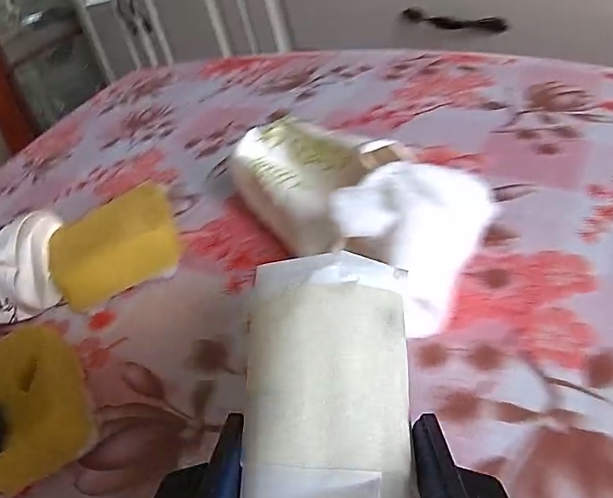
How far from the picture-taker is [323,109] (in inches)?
14.05

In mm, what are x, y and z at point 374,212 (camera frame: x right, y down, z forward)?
(23, -13, 180)

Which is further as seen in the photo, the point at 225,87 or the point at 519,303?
the point at 225,87

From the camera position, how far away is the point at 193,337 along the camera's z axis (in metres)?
0.21

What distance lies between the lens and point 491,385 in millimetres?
161

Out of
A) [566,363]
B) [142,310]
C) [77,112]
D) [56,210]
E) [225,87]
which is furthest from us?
[77,112]

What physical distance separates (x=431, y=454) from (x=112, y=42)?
1296mm

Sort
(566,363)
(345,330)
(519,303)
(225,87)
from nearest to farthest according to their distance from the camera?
1. (345,330)
2. (566,363)
3. (519,303)
4. (225,87)

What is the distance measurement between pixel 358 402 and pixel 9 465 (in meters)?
0.13

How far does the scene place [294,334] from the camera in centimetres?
11.7

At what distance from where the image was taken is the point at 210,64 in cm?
51.8

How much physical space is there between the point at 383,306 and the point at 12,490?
0.15m

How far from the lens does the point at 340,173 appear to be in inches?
8.56

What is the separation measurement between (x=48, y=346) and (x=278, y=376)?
121mm

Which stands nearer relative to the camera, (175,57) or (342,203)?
(342,203)

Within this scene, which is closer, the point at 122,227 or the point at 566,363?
the point at 566,363

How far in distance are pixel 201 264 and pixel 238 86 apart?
23.9 cm

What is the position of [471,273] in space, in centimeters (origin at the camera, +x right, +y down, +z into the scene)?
(6.6, 0.9, 20.3)

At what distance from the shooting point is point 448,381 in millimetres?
167

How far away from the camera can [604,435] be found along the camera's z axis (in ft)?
0.44

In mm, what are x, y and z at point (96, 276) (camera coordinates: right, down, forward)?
(-97, 11, 228)

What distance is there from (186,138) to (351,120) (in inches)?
4.95

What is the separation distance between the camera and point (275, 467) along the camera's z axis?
0.10 meters
